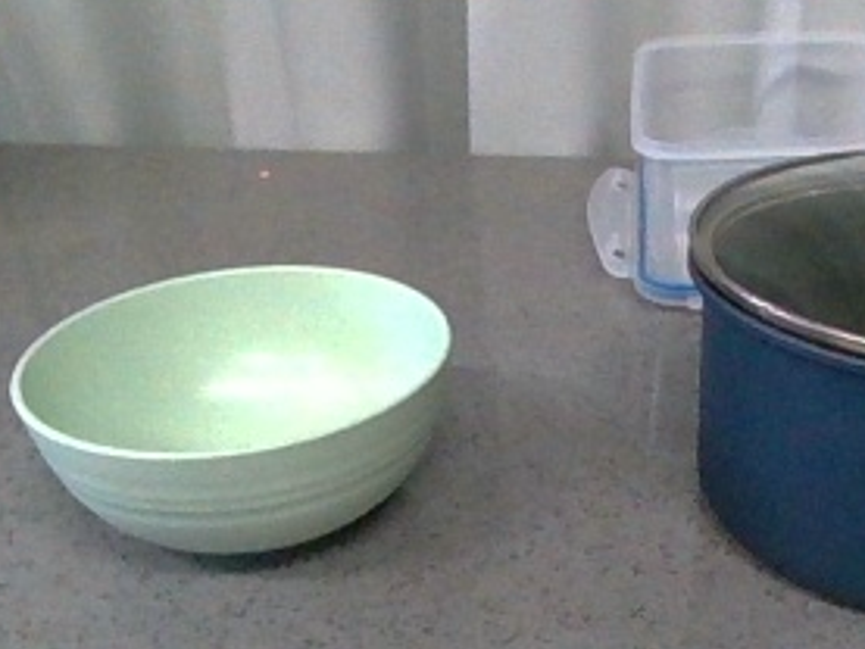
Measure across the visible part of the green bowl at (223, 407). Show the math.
Physical size ≈ 12.4 cm
Edges: (17, 408), (438, 408)
Apparent size = 438 − 17 = 421 px
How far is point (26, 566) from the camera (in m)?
0.392
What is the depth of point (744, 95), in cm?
73.3
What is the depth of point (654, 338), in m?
0.538
